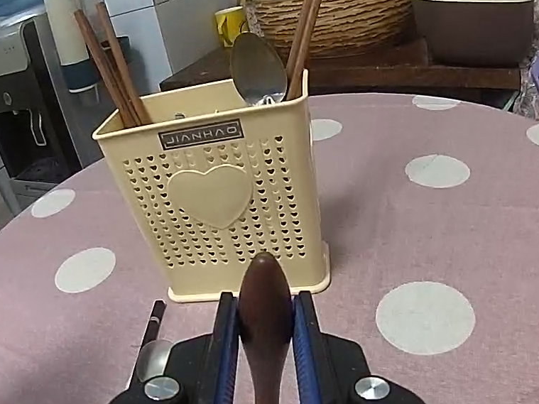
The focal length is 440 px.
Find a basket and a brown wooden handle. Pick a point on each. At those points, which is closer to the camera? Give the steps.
Basket: at (222, 205), depth ≈ 28.8 cm
Brown wooden handle: at (265, 312), depth ≈ 11.5 cm
Compare the depths: 11.5 < 28.8
Closer: brown wooden handle
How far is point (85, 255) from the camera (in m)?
0.429
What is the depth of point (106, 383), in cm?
28.2
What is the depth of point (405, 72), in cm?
75.1
